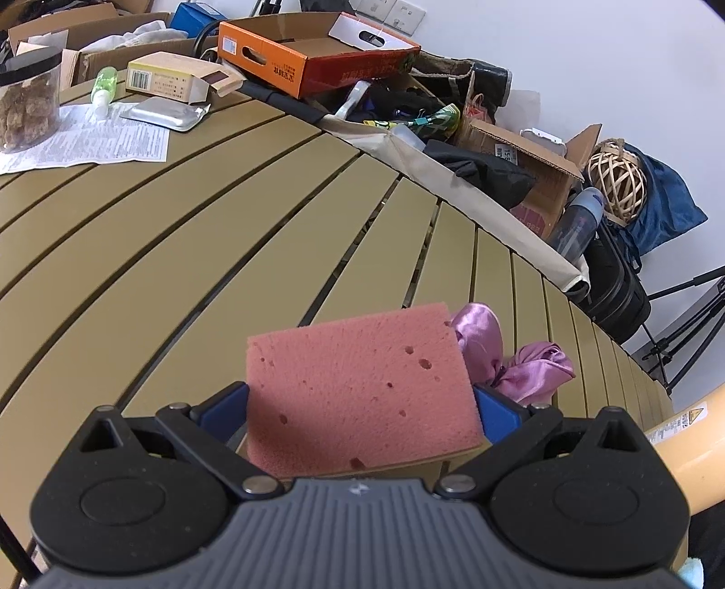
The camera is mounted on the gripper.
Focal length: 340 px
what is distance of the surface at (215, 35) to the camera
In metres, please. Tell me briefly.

About 0.440 meters from the camera.

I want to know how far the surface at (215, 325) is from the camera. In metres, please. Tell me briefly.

0.189 meters, roughly.

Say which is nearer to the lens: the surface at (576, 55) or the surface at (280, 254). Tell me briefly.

The surface at (280, 254), it seems.

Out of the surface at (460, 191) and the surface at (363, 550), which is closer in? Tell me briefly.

The surface at (363, 550), it seems.

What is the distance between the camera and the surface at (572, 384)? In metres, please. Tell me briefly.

0.315 meters or so.

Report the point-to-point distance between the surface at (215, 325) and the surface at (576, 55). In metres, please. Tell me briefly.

Roughly 1.011 meters in a straight line.

